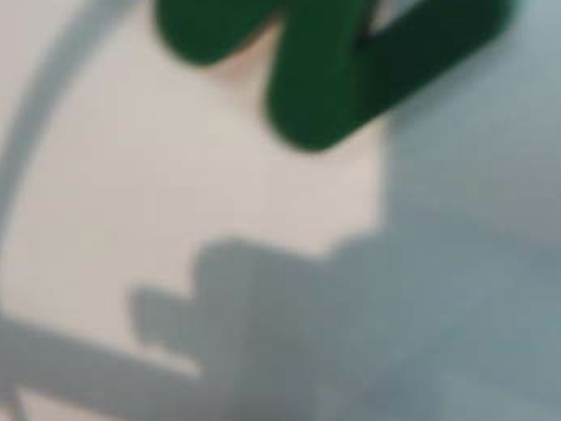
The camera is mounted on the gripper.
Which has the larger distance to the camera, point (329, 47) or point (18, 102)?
point (18, 102)

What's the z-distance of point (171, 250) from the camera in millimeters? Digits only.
86

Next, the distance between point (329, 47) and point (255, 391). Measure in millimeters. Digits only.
46

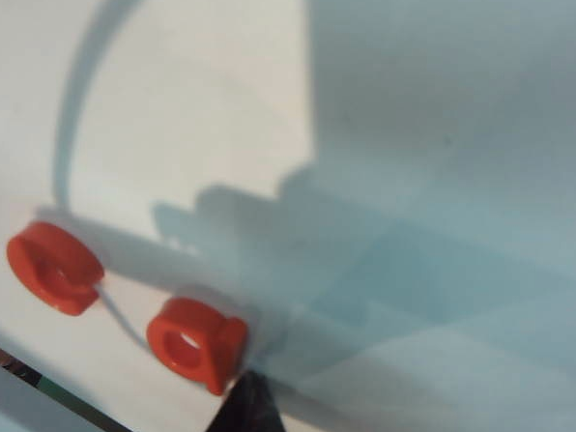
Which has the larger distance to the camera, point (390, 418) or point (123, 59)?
point (390, 418)

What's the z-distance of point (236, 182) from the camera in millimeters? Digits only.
70

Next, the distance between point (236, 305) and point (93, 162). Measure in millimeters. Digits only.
38

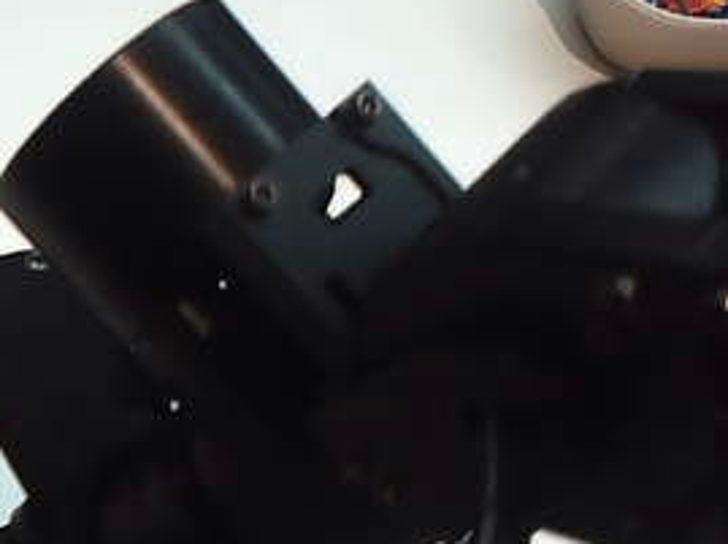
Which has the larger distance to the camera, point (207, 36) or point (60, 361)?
point (60, 361)

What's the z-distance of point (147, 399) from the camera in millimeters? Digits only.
293

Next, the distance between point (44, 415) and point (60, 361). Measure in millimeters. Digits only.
16

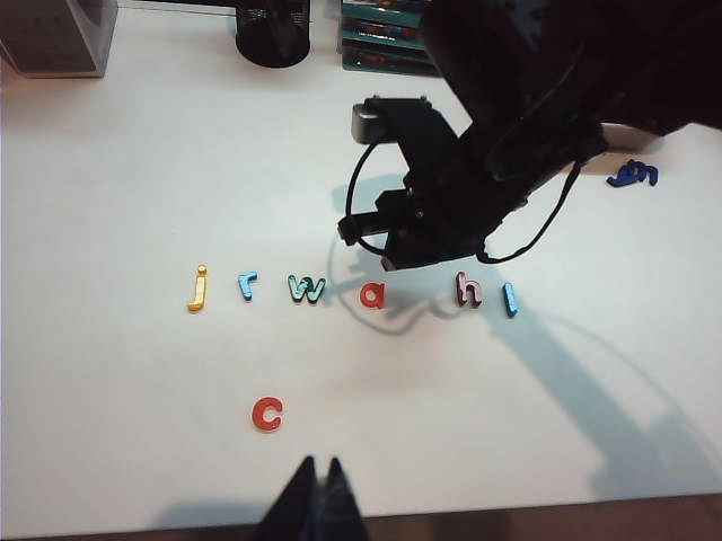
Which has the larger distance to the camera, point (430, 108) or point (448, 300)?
point (448, 300)

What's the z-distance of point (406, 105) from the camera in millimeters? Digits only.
373

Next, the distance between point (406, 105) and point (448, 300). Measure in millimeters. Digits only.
176

